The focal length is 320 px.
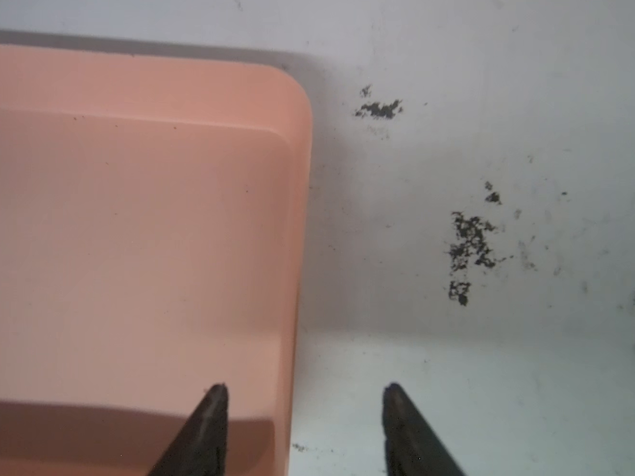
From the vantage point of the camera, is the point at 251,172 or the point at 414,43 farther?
the point at 414,43

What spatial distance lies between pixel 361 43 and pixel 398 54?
0.025 meters

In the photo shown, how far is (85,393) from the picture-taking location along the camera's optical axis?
0.505ft

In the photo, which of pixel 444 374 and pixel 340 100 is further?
pixel 340 100

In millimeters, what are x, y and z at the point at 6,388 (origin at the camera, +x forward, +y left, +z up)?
(152, 148, -66)

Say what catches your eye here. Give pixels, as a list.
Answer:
- box wall (295,239)

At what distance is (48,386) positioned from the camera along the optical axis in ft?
0.503

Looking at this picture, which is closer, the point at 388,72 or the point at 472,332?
the point at 472,332

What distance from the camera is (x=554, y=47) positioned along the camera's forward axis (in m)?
0.210

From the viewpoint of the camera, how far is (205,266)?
16.7cm

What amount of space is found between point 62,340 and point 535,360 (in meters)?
0.237

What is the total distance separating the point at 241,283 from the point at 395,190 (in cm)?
9.8

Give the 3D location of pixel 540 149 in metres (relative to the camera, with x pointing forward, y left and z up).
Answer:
(0.195, -0.132, 0.050)

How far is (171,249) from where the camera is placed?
167 millimetres

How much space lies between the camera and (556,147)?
196 mm

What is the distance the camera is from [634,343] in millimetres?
178

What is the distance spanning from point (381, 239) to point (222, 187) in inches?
3.61

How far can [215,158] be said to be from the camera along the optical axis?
0.180 m
